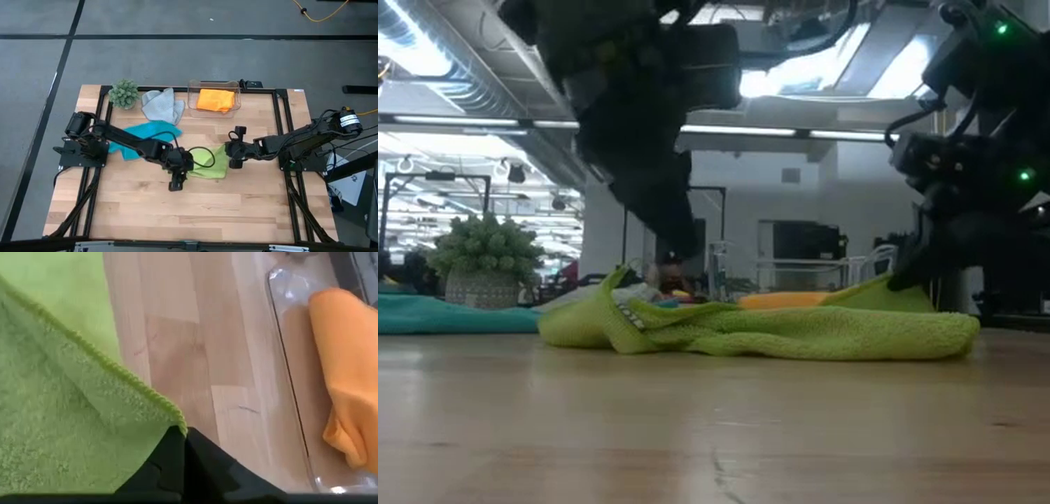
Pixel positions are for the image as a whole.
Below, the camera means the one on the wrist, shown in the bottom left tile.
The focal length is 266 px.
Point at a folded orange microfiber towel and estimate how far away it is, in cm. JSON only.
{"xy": [359, 391], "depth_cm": 21.3}
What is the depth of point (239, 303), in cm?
22.3
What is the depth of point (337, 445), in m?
0.216
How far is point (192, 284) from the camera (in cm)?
20.2
